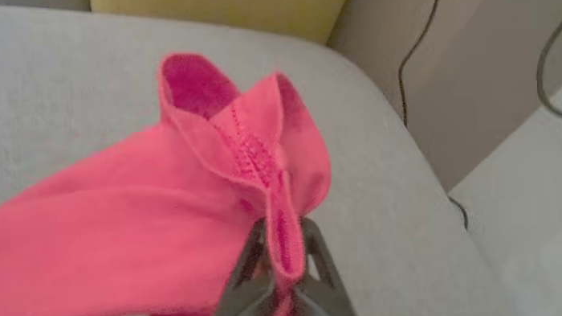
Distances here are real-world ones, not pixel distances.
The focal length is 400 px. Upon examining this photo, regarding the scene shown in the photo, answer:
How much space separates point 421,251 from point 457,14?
23.2 centimetres

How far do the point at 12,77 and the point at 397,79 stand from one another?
35.8 cm

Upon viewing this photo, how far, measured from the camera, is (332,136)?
1.093 feet

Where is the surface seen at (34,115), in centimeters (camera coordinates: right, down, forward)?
(-15.6, -2.7, 25.3)

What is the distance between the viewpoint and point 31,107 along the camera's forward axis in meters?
0.257

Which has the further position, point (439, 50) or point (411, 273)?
point (439, 50)

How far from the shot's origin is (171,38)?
0.361m

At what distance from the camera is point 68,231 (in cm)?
15.4

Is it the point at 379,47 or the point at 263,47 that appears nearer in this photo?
the point at 263,47

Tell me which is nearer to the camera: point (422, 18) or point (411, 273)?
point (411, 273)

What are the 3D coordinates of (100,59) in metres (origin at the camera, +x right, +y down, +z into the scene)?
(-0.139, -0.075, 0.312)

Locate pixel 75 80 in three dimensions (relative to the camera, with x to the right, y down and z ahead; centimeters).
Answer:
(-14.7, -5.5, 28.7)

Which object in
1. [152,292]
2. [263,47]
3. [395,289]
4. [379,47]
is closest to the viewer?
[152,292]

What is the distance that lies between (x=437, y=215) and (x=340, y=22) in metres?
0.326

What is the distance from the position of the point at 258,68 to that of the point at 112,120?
0.147 metres

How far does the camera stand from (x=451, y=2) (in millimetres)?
378

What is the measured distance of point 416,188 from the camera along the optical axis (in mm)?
325

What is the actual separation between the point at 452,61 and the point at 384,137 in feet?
0.457

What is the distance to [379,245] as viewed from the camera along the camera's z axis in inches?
10.62

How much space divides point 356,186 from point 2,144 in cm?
23.4

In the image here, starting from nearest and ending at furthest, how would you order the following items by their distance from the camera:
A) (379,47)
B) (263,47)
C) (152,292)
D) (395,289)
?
(152,292), (395,289), (263,47), (379,47)

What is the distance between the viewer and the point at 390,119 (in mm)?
385

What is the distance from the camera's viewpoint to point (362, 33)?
49.3cm
